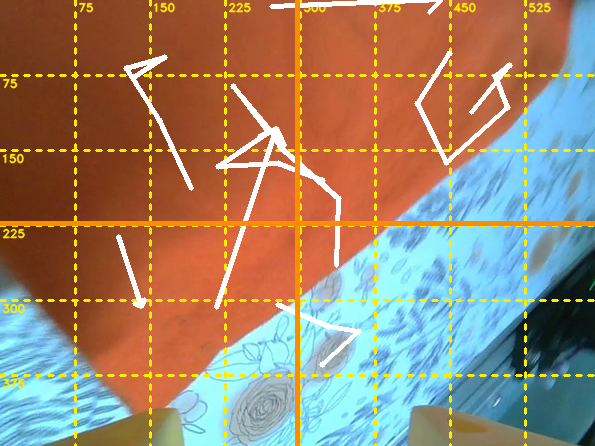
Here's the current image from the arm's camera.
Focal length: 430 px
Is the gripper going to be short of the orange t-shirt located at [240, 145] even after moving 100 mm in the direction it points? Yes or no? No
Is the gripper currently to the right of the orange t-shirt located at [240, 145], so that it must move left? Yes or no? Yes
